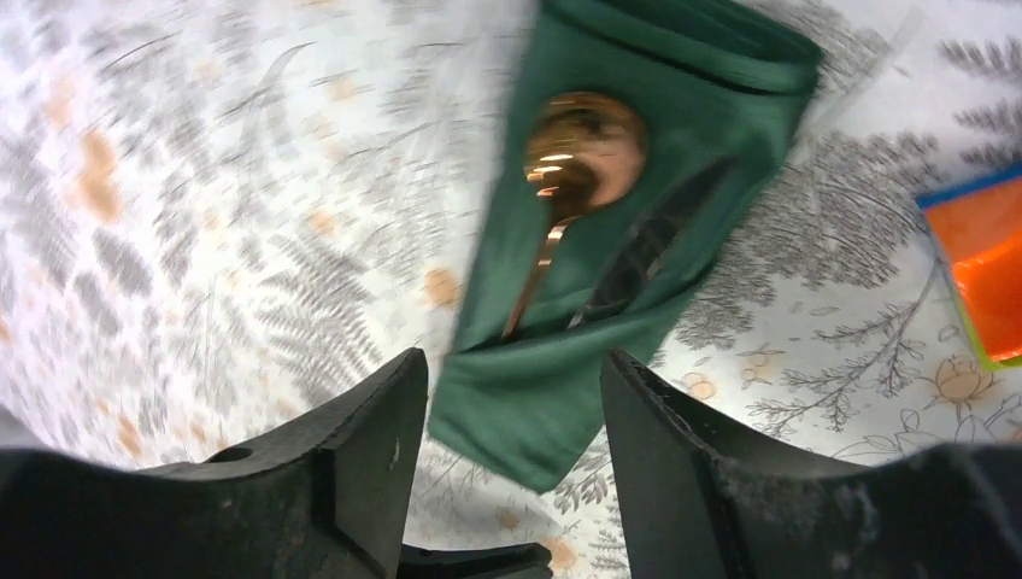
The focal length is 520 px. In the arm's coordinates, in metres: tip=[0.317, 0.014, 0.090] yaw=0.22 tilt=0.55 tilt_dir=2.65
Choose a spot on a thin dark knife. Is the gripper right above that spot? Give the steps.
Thin dark knife: at (636, 262)
Where the gripper would land: (594, 256)
Offset right in the image ≈ 0.016 m
Offset up in the image ≈ 0.000 m
Image right, in the arm's axes = (cos(yaw), sin(yaw)) = (cos(0.22), sin(0.22)) = (0.976, 0.218)
Image up, in the arm's axes = (-sin(yaw), cos(yaw)) = (-0.218, 0.976)
Move = offset right × image right + offset up × image up = 0.016 × (0.976, 0.218) + 0.000 × (-0.218, 0.976) = (0.016, 0.003) m
Target = tip + move = (0.317, 0.014) + (0.016, 0.003) = (0.333, 0.017) m
Length of the move = √(0.016² + 0.003²) = 0.016 m
Lined up (within 0.02 m)? 0.016 < 0.02, so yes
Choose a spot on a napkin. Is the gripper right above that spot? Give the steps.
Napkin: at (708, 66)
Where the gripper would land: (594, 256)
Offset right in the image ≈ 0.032 m
Offset up in the image ≈ 0.072 m
Image right, in the arm's axes = (cos(yaw), sin(yaw)) = (cos(0.22), sin(0.22)) = (0.976, 0.218)
Image up, in the arm's axes = (-sin(yaw), cos(yaw)) = (-0.218, 0.976)
Move = offset right × image right + offset up × image up = 0.032 × (0.976, 0.218) + 0.072 × (-0.218, 0.976) = (0.016, 0.077) m
Target = tip + move = (0.317, 0.014) + (0.016, 0.077) = (0.333, 0.091) m
Length of the move = √(0.016² + 0.077²) = 0.079 m
Lined up (within 0.02 m)? 0.079 ≥ 0.02, so no
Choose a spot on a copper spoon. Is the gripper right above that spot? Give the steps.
Copper spoon: at (587, 141)
Where the gripper would land: (594, 256)
Offset right in the image ≈ -0.002 m
Offset up in the image ≈ 0.048 m
Image right, in the arm's axes = (cos(yaw), sin(yaw)) = (cos(0.22), sin(0.22)) = (0.976, 0.218)
Image up, in the arm's axes = (-sin(yaw), cos(yaw)) = (-0.218, 0.976)
Move = offset right × image right + offset up × image up = -0.002 × (0.976, 0.218) + 0.048 × (-0.218, 0.976) = (-0.012, 0.046) m
Target = tip + move = (0.317, 0.014) + (-0.012, 0.046) = (0.305, 0.060) m
Length of the move = √((-0.012)² + 0.046²) = 0.048 m
Lined up (within 0.02 m)? 0.048 ≥ 0.02, so no
